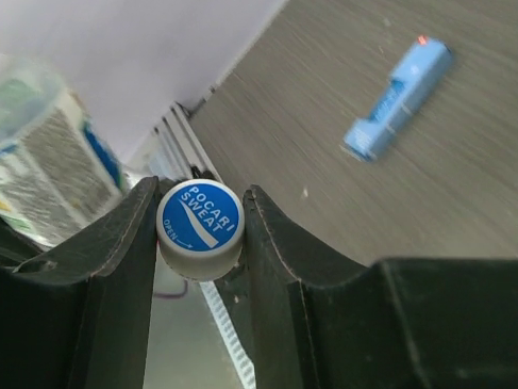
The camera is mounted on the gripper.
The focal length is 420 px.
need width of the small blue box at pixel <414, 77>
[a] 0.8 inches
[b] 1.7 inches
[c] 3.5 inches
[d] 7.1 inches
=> b
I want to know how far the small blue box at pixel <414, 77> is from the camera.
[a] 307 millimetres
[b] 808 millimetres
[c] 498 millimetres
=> c
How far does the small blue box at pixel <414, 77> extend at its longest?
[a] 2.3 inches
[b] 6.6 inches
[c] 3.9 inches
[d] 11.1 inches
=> b
